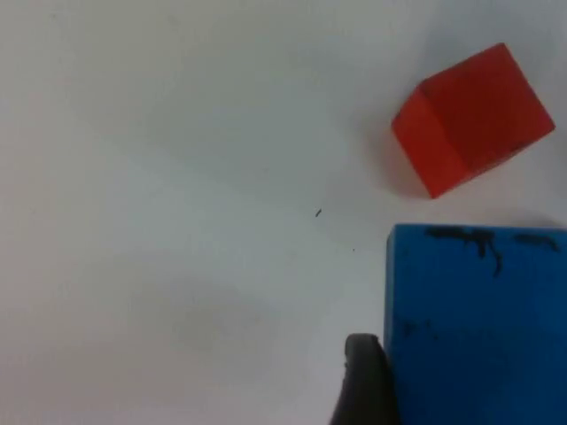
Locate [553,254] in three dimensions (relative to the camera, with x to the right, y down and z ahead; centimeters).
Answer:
(4.7, 0.6, 9.7)

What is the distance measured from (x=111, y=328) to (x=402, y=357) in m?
0.205

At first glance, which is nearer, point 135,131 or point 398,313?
point 398,313

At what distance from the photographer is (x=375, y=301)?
278 millimetres

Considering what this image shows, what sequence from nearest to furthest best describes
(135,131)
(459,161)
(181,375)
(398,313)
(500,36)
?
(398,313) < (459,161) < (181,375) < (135,131) < (500,36)

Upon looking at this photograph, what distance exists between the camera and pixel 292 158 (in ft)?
0.959

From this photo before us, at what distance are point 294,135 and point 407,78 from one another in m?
0.072

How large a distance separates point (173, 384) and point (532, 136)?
0.671 ft

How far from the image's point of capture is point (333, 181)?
29.1 cm

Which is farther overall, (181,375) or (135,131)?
(135,131)

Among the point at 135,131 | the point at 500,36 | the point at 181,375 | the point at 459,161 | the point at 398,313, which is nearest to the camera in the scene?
the point at 398,313

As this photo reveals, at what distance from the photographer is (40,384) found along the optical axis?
0.263 meters

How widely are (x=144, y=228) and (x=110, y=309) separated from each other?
0.143ft

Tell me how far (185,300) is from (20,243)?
0.289 ft

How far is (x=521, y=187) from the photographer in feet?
0.967

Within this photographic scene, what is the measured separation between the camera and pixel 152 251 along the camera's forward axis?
0.915 feet

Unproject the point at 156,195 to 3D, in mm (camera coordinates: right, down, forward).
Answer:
(-69, -14, 285)

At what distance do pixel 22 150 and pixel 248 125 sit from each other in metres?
0.119

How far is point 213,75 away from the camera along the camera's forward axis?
300 millimetres

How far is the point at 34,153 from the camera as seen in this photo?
0.287 metres

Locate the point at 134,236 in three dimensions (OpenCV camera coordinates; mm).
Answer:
(-79, 7, 280)

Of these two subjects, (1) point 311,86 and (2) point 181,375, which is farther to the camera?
(1) point 311,86

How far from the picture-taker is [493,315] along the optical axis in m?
0.096
